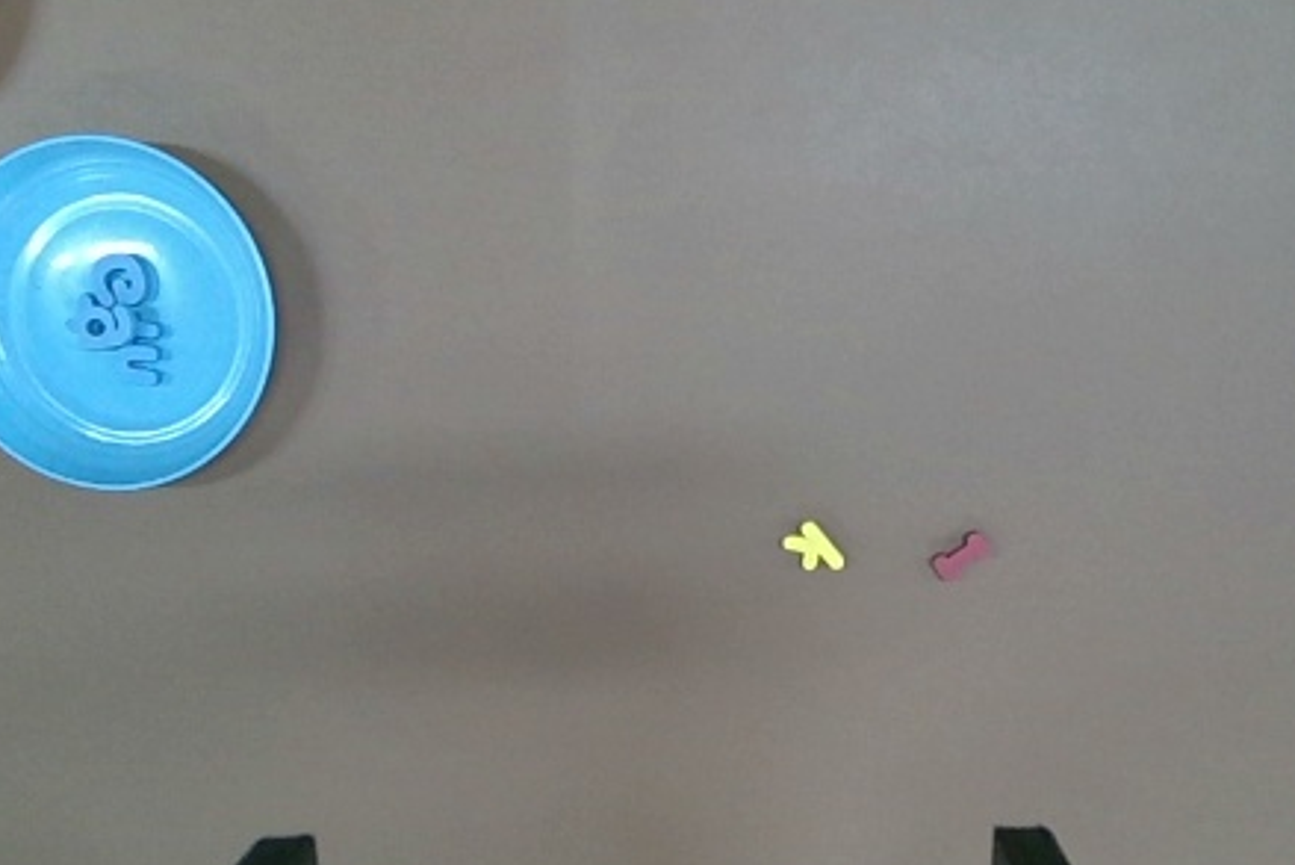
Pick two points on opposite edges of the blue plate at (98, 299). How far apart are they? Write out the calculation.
Real span ≈ 19.8 cm
Opposite edges: (101, 137), (101, 488)
Apparent span = 488 - 137 = 351 px
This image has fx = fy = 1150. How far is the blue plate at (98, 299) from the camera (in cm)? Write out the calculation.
Distance from the camera = focal length · real span / apparent span = 1150 · 19.8 / 351 = 64.9 cm
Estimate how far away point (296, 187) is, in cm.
64.5
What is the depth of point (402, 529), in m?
0.676
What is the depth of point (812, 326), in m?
0.645
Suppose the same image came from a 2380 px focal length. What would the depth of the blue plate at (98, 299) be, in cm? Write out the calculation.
Distance from the camera = focal length · real span / apparent span = 2380 · 19.8 / 351 = 134.3 cm
